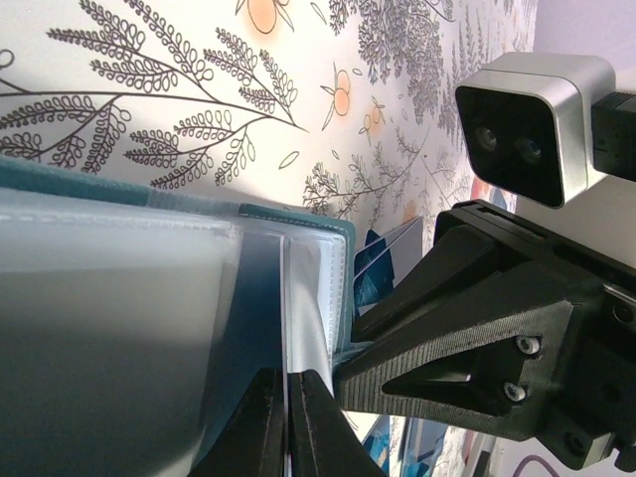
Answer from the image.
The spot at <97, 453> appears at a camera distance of 7 cm.
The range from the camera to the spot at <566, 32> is 63 cm.
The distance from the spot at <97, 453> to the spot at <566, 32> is 75 cm.
